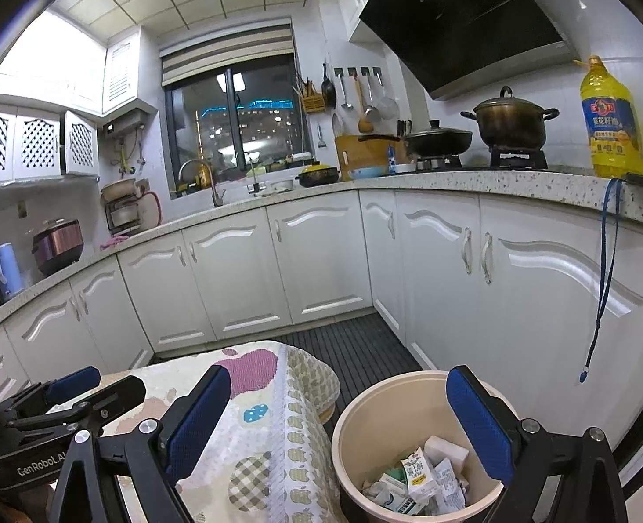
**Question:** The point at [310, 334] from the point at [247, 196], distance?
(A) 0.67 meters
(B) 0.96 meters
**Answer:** (B)

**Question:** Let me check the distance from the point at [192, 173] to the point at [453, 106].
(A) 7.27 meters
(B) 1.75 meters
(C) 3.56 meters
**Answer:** (B)

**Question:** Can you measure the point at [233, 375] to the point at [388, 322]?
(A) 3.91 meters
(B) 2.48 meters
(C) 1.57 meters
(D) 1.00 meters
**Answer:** (D)

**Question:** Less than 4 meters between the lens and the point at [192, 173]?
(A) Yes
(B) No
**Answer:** (A)

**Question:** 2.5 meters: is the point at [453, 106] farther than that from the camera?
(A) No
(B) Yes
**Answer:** (A)

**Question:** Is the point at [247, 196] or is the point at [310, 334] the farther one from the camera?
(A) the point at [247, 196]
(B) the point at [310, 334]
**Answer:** (A)

